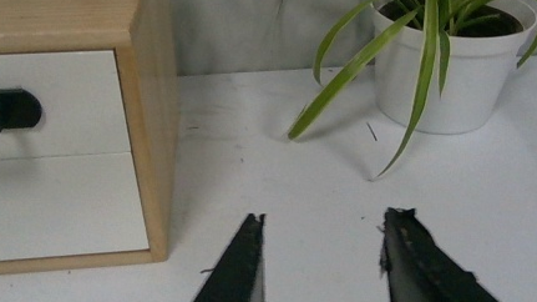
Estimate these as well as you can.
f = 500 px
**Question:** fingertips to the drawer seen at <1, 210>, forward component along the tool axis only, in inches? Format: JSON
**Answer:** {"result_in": 8.2}

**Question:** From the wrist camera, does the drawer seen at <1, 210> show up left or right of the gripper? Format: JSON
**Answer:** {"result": "left"}

